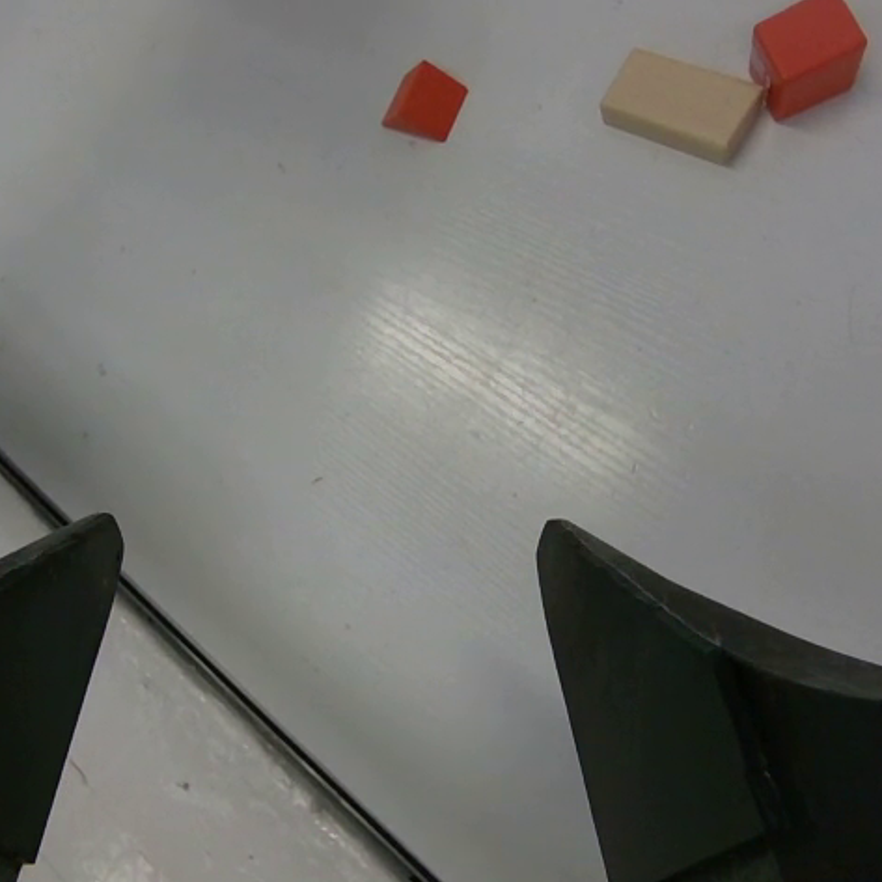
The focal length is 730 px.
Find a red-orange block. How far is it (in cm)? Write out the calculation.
Location: (426, 105)
Opposite edges: (412, 133), (443, 71)
Apparent size = sqrt((443 - 412)^2 + (133 - 71)^2) = 69 px
Actual size ≈ 3.4 cm
Depth = focal length * actual size / apparent size = 730 * 3.4 / 69 = 36.0 cm
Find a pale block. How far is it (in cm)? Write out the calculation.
Location: (700, 110)
Opposite edges: (613, 82), (749, 127)
Apparent size = sqrt((749 - 613)^2 + (127 - 82)^2) = 143 px
Actual size ≈ 6.0 cm
Depth = focal length * actual size / apparent size = 730 * 6.0 / 143 = 30.6 cm
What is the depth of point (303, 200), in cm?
39.6
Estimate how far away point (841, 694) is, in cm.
6.0
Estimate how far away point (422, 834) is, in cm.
31.8
